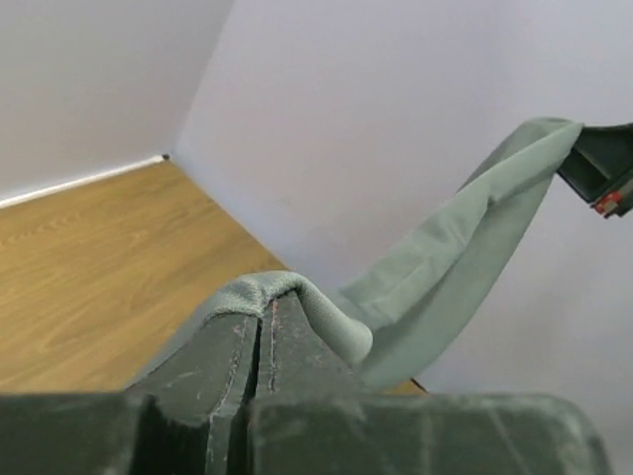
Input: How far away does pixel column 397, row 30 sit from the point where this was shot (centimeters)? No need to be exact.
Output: 83 cm
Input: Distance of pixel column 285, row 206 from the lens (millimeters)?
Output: 1026 mm
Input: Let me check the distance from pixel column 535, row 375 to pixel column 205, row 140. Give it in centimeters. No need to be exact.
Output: 71 cm
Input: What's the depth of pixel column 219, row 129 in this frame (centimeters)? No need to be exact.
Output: 104 cm
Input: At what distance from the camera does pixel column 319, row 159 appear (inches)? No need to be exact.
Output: 38 in
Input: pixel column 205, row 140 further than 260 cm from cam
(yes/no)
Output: no
